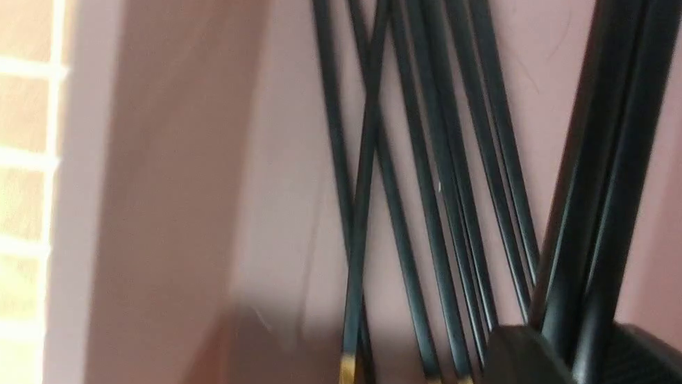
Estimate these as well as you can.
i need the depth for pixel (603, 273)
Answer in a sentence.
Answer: From the look of it, pixel (603, 273) is 118mm from the camera.
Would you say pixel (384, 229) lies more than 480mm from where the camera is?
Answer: no
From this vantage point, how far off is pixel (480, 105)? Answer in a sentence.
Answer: The range from the camera to pixel (480, 105) is 252mm.
